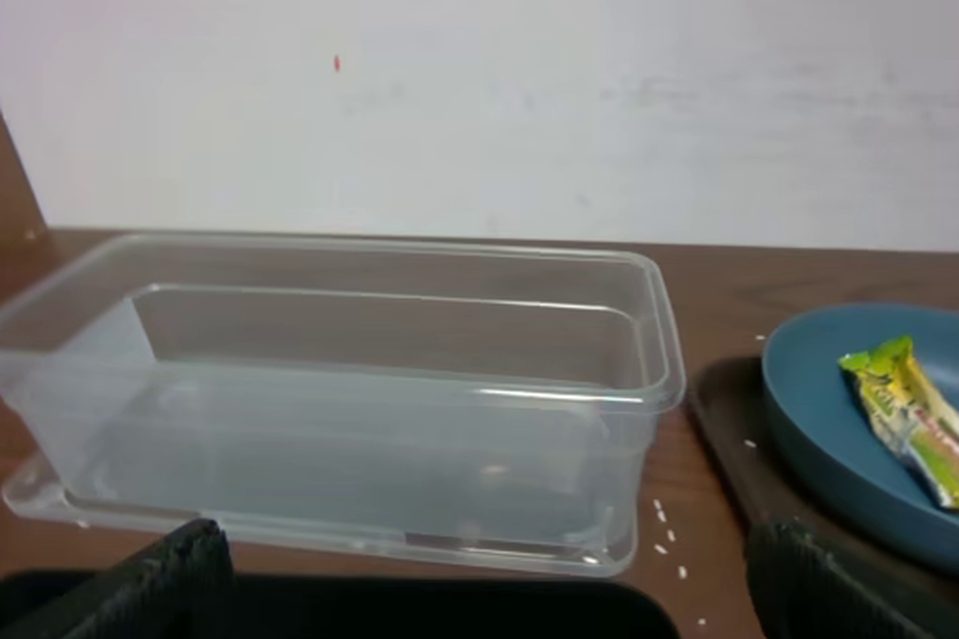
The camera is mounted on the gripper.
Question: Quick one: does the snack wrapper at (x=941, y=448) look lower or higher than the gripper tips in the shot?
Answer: higher

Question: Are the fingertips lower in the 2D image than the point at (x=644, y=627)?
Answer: no

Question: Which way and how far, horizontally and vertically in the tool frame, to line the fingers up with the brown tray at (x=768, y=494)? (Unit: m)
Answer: 0.150 m right, 0.142 m down

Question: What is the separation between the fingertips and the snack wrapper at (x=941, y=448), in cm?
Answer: 32.9 cm

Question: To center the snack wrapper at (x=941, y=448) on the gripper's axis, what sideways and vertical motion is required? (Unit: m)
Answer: 0.241 m right, 0.120 m down

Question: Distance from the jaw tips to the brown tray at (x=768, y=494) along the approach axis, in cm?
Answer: 17.8 cm

